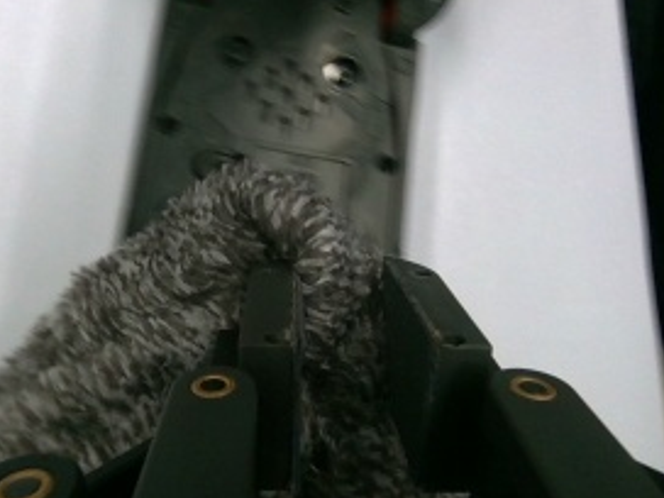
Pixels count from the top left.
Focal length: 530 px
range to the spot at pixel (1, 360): 13.9 centimetres
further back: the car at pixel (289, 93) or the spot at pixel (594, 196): the spot at pixel (594, 196)
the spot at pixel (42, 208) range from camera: 15.0 centimetres
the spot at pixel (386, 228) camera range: 13.1 centimetres
